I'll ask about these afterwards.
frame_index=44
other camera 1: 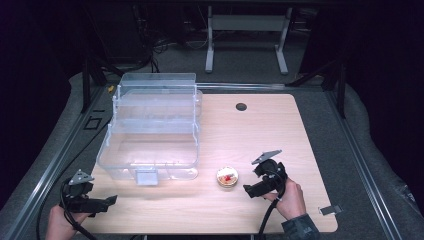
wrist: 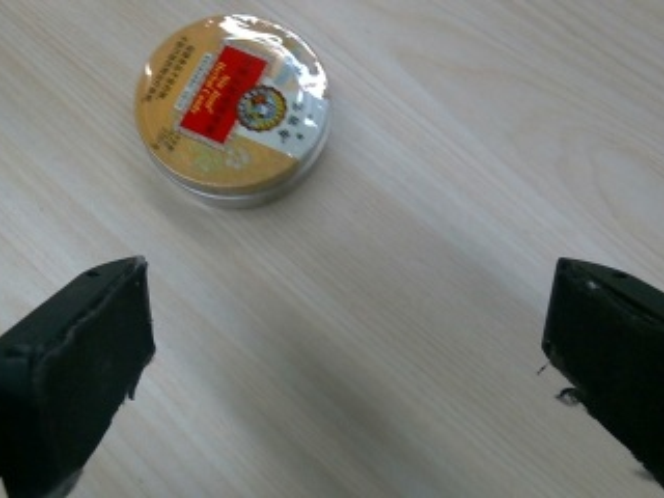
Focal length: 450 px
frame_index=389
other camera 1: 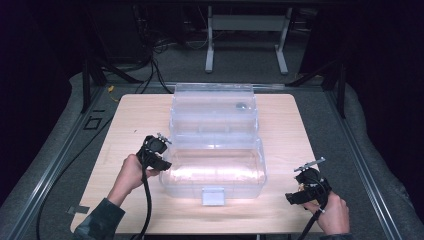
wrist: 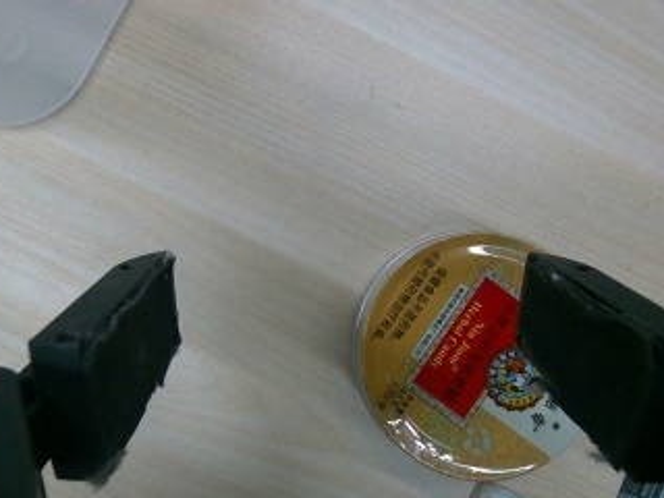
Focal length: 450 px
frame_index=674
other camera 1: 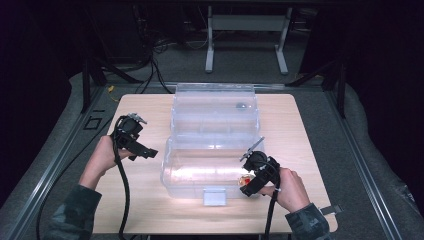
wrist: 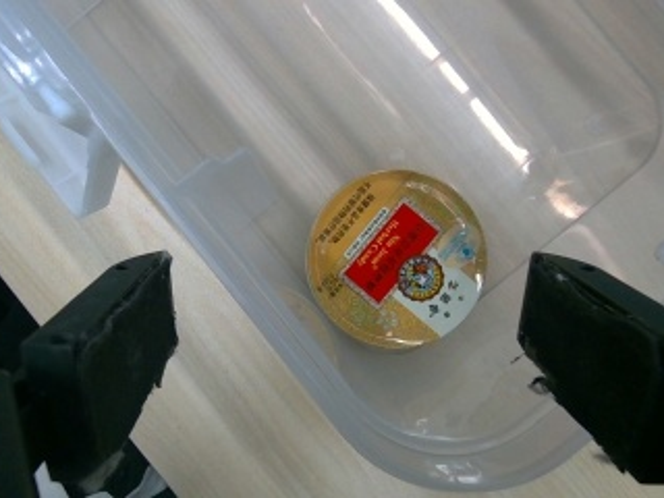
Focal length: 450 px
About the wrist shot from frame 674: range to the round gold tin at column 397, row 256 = 17.3 cm.
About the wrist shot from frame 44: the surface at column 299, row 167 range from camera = 16.1 cm.
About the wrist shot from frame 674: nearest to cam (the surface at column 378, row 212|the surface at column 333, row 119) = The surface at column 378, row 212.
